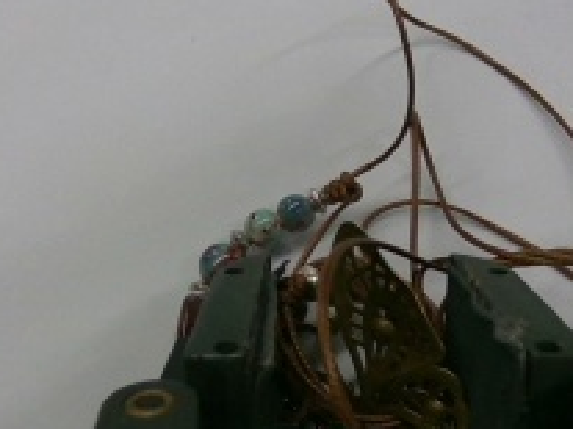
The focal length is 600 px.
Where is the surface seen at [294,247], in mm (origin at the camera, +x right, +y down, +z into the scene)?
(2, 7, 131)

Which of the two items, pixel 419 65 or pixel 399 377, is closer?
pixel 399 377

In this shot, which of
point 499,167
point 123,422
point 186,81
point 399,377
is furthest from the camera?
point 186,81

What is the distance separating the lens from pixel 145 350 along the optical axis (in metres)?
0.125

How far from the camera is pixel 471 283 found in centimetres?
8.7

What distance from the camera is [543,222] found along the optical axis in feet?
0.423

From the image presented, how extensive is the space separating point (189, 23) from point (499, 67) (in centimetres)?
8.4

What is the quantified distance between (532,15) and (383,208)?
0.231 feet

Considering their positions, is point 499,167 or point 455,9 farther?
point 455,9

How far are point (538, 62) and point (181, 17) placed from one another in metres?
0.096

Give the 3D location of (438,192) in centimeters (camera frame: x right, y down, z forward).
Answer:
(3.5, -0.5, 13.6)

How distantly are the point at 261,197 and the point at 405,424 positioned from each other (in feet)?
0.220

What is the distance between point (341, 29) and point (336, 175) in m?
0.047

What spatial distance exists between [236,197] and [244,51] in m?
0.045

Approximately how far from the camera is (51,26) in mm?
175

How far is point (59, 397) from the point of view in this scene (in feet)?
0.400

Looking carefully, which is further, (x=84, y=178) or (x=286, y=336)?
(x=84, y=178)

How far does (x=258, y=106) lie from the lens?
0.154 meters

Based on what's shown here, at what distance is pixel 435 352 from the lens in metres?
0.089

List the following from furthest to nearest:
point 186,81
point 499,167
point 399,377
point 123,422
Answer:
point 186,81 > point 499,167 > point 399,377 > point 123,422

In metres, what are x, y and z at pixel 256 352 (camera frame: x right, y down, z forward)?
(-0.004, 0.017, 0.073)

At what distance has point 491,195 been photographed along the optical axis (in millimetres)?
134

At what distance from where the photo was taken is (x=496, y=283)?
0.280ft
